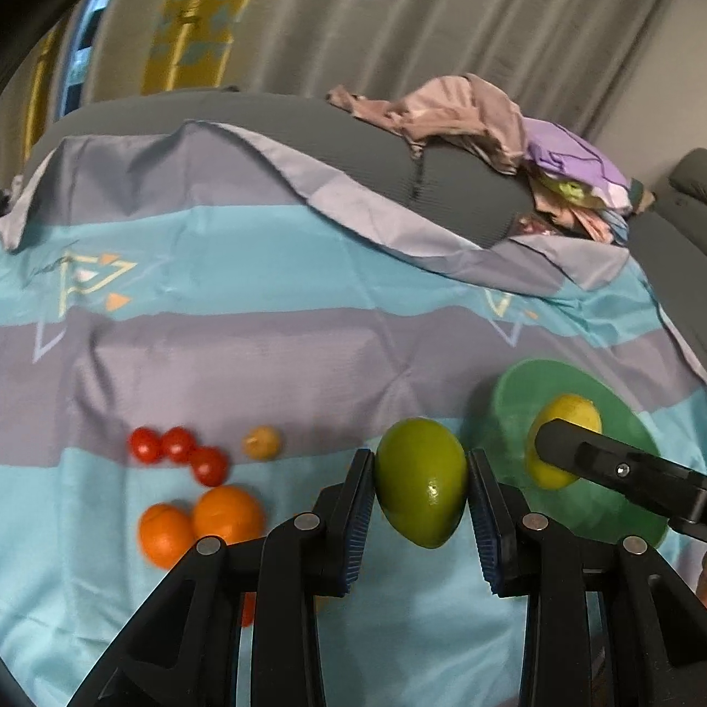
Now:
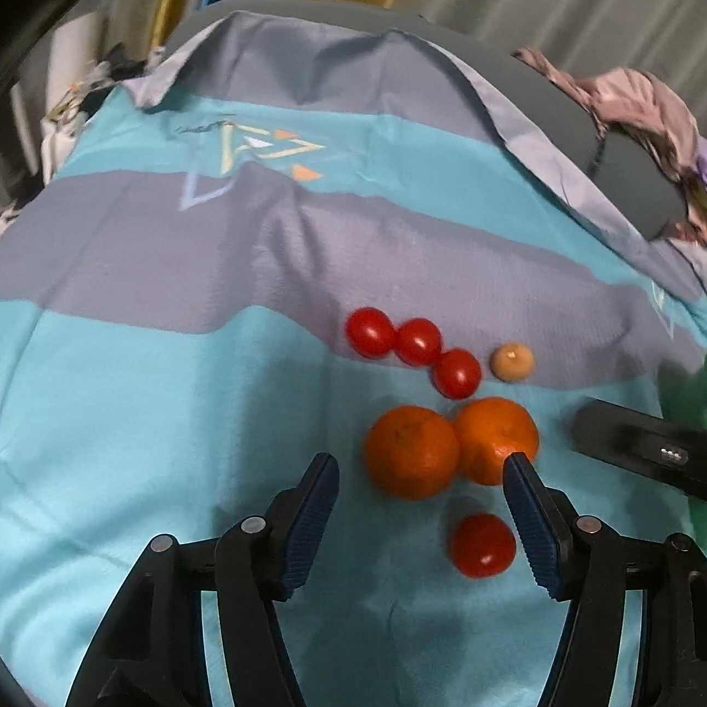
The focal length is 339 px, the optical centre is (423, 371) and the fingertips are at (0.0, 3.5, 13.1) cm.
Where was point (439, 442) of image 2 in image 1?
[168, 530]
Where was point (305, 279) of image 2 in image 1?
[100, 415]
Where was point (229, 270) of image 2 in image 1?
[60, 416]
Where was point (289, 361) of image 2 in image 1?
[92, 483]
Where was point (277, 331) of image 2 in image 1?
[82, 462]
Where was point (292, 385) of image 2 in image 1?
[96, 499]
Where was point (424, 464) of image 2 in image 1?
[161, 547]
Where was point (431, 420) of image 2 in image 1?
[163, 515]
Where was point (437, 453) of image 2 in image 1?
[168, 538]
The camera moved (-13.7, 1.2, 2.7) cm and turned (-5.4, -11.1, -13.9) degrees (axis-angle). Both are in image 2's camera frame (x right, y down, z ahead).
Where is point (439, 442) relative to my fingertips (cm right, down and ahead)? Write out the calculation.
Same point in image 1: (168, 530)
Lens distortion: too large to triangulate
Estimated depth ≈ 13.9 cm
Right of the camera = (x − centre x) × depth ÷ focal length = (439 − 423) × 13.9 ÷ 339 = 0.7 cm
Down from the camera = (y − centre y) × depth ÷ focal length = (442 − 371) × 13.9 ÷ 339 = 2.9 cm
Offset = (right, down, depth) − fingertips = (0.7, 2.9, 13.9) − (0.0, 3.5, 13.1) = (0.7, -0.6, 0.8) cm
Would closing now pinch that exact spot? maybe
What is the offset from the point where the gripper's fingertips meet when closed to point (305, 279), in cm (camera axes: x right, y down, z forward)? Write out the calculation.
Same point in image 1: (100, 415)
Lens distortion: too large to triangulate
Estimated depth ≈ 18.5 cm
Right of the camera ≈ -6.9 cm
Down from the camera ≈ -5.4 cm
Offset = (right, down, depth) − fingertips = (-6.9, -5.4, 18.5) − (0.0, 3.5, 13.1) = (-6.9, -8.9, 5.4) cm
Would closing now pinch that exact spot? no
